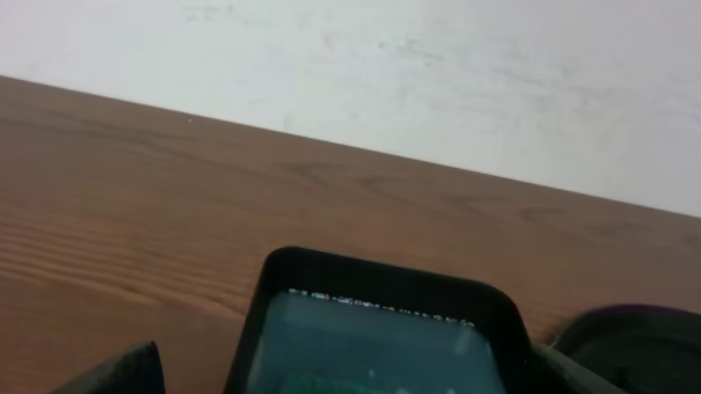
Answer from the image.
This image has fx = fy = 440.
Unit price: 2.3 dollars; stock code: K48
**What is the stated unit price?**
2.3 dollars

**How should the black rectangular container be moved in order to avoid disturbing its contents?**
Slowly, while keeping it level

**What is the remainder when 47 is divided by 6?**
The remainder is 5.

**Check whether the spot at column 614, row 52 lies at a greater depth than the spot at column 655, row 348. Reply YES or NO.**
YES

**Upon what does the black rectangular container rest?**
A brown wooden surface

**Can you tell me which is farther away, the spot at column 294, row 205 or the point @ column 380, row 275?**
The spot at column 294, row 205

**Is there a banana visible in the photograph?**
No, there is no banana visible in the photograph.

